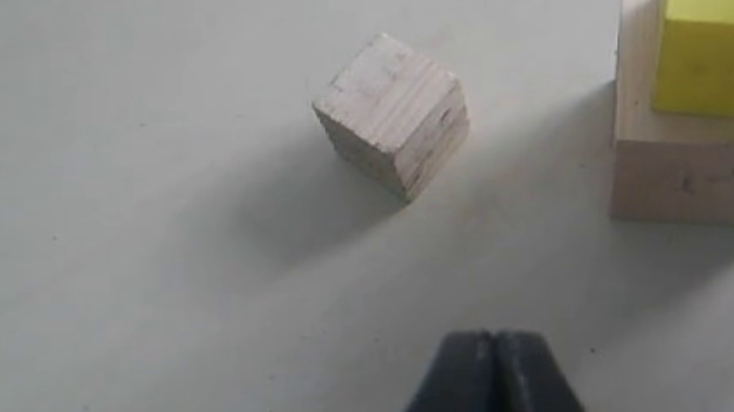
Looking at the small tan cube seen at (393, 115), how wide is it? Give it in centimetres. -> 6.5
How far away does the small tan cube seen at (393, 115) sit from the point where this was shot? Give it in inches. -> 15.1
